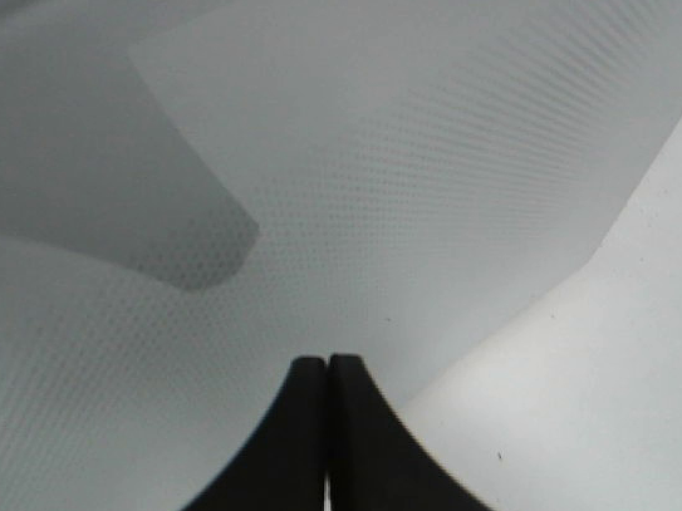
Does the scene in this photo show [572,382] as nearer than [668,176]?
Yes

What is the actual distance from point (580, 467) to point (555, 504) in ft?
0.07

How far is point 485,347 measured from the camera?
31.6 centimetres

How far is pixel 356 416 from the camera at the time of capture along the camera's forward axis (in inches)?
3.66

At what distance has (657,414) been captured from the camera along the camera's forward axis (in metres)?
0.30

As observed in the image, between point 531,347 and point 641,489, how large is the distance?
7.5 cm

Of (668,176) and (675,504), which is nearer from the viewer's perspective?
(675,504)

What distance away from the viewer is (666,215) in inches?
14.02

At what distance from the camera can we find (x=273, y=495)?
73 millimetres

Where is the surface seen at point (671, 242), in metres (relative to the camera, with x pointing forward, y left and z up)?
(0.347, -0.181, 0.007)

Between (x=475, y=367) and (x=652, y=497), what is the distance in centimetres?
9.1

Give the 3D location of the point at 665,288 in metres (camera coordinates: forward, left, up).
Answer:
(0.333, -0.170, -0.017)

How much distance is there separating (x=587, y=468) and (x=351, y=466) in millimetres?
242

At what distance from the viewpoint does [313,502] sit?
0.235ft

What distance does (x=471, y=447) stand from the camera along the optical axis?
0.29 m

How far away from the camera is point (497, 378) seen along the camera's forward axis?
30.7cm
